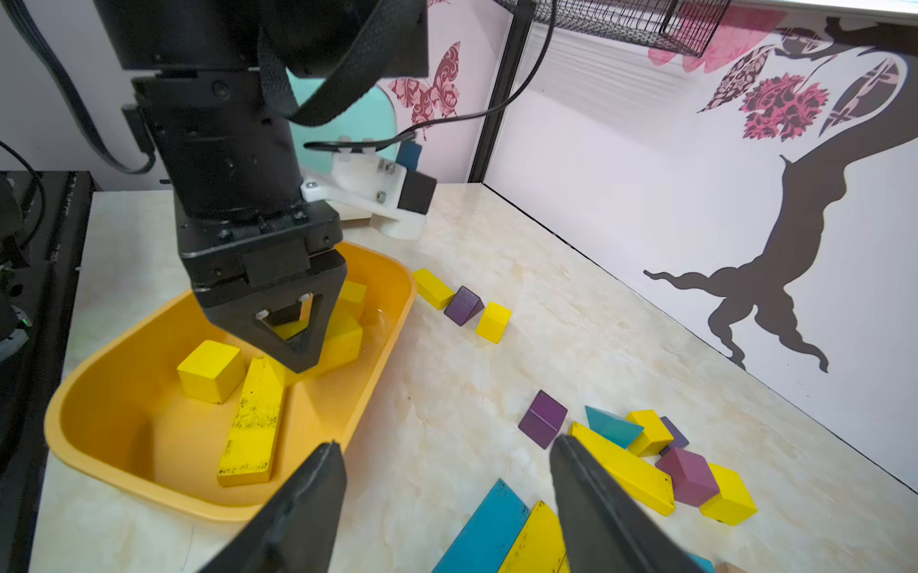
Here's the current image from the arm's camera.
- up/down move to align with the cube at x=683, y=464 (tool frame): Down by 179 mm
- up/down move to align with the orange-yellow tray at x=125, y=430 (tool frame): Down by 94 mm
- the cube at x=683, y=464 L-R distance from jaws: Right by 209 mm
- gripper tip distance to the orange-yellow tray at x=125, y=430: 248 mm
